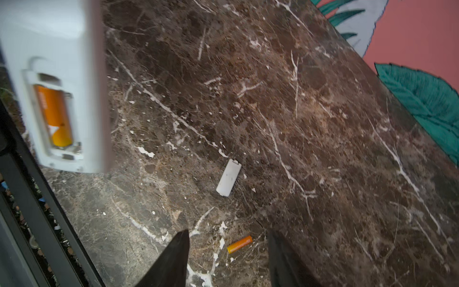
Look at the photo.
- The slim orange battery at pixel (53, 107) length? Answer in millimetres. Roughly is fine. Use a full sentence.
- The estimate for the length of the slim orange battery at pixel (53, 107) is 40 mm.
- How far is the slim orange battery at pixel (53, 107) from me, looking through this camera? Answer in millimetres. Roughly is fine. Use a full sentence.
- The depth of the slim orange battery at pixel (53, 107) is 108 mm.
